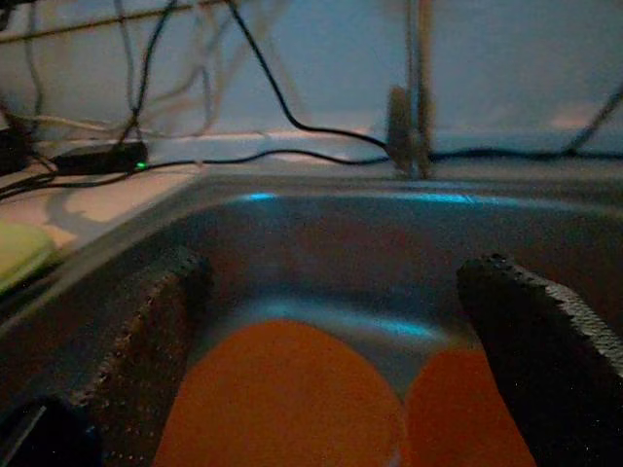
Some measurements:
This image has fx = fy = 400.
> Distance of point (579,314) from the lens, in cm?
It's 6.7 centimetres away.
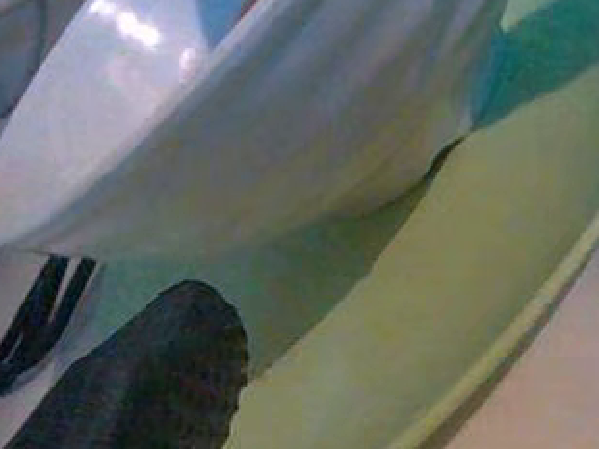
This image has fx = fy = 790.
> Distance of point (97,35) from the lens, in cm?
It's 23.4 centimetres away.
